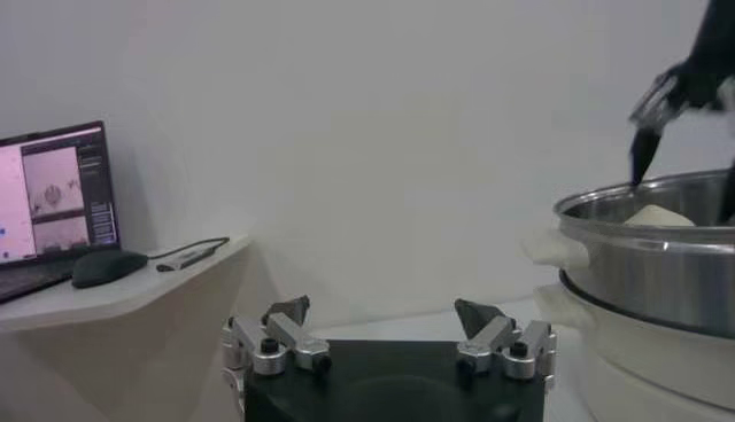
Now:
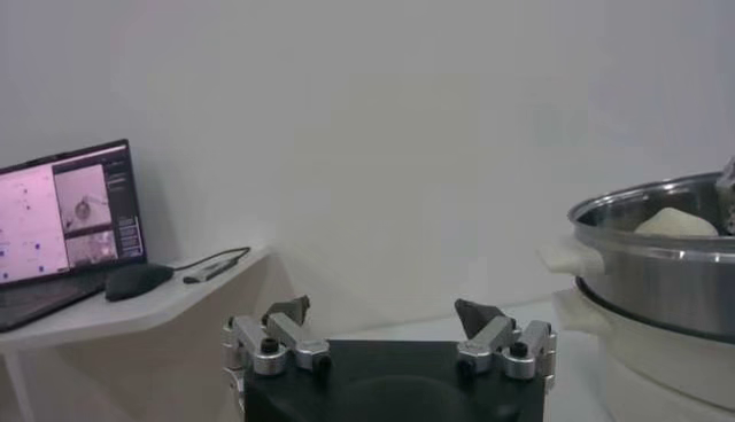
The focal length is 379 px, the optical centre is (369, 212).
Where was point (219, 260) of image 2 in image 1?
[196, 250]
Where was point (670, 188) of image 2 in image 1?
[653, 186]
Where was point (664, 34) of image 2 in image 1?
[650, 36]
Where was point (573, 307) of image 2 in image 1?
[557, 302]
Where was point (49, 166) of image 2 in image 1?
[18, 147]
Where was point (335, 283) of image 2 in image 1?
[317, 277]
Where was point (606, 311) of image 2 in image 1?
[589, 304]
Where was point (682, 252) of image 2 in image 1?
[666, 244]
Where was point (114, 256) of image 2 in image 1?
[86, 243]
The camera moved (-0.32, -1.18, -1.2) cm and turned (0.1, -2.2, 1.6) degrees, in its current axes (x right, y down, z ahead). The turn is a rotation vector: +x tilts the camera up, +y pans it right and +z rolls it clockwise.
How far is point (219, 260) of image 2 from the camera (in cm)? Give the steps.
Match in image 1: (196, 250)
Lens distortion: small
With the camera's turn undone = (196, 250) rotated by (-0.1, 2.2, -1.6) degrees = (214, 255)
Disparity in x = 214 - 219 = -5 px, too small to triangulate
Estimated depth ≈ 63.8 cm
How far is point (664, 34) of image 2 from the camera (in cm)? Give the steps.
Match in image 1: (650, 36)
Lens distortion: small
With the camera's turn undone = (650, 36) rotated by (-0.1, 2.2, -1.6) degrees = (668, 23)
Disparity in y = 23 - 34 = -11 px
Pixels from centre = 23 - 212 = -189 px
Depth = (focal length × move down - pixels from centre × move ahead) / disparity = (379 × (-1.18) - (-189) × (-1.2)) / (-11) = (-447.22 - 226.8) / (-11) = -674.02 / (-11) = 61.3 cm
